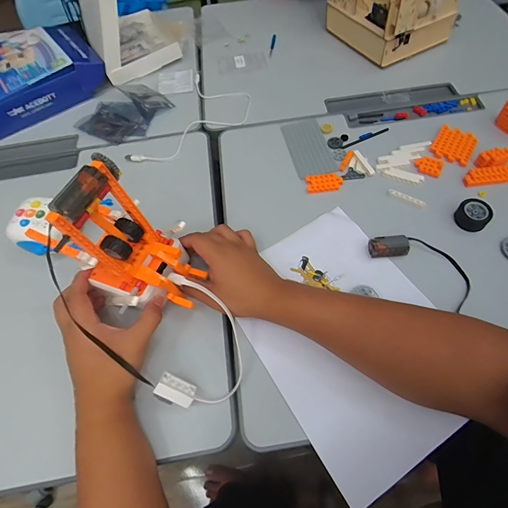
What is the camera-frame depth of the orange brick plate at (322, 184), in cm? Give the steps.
Edges: (307, 185), (343, 181)
Real size across the line of sight: about 5.7 cm
Apparent size = sqrt((343 - 307)^2 + (185 - 181)^2) = 36 px
Focal length: about 330 px
Depth = focal length * real size / apparent size = 330 * 5.7 / 36 = 52.2 cm
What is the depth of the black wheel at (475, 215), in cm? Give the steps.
Edges: (453, 215), (493, 215)
Real size across the line of sight: about 5.6 cm
Apparent size = 493 - 453 = 40 px
Depth = focal length * real size / apparent size = 330 * 5.6 / 40 = 46.2 cm
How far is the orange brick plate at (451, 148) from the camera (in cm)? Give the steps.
Edges: (434, 139), (473, 153)
Real size across the line of sight: about 6.8 cm
Apparent size = sqrt((473 - 434)^2 + (153 - 139)^2) = 41 px
Depth = focal length * real size / apparent size = 330 * 6.8 / 41 = 54.7 cm
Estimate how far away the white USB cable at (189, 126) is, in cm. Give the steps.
Edges: (199, 74), (125, 159)
Real size across the line of sight: about 20.3 cm
Apparent size = sqrt((199 - 125)^2 + (159 - 74)^2) = 113 px
Depth = focal length * real size / apparent size = 330 * 20.3 / 113 = 59.3 cm
